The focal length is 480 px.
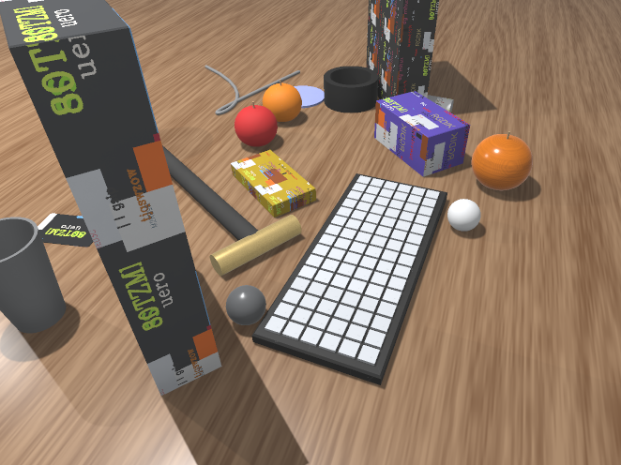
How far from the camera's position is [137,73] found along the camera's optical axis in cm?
26.8

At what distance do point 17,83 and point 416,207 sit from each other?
861 millimetres

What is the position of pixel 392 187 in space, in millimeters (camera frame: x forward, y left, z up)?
(632, -111, 60)

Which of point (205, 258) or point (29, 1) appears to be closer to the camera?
point (29, 1)

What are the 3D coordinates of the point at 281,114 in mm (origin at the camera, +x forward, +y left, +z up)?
(788, 47, 195)

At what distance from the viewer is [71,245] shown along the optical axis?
0.594m

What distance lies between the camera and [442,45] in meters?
1.087

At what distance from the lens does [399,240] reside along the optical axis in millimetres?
554

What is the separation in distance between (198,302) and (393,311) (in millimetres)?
192

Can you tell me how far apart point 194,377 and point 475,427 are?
249mm

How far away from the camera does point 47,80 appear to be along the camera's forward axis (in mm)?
249

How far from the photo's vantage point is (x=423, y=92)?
78.1cm

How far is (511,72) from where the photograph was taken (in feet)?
3.135

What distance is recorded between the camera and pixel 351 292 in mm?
493

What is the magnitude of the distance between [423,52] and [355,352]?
1.682 feet
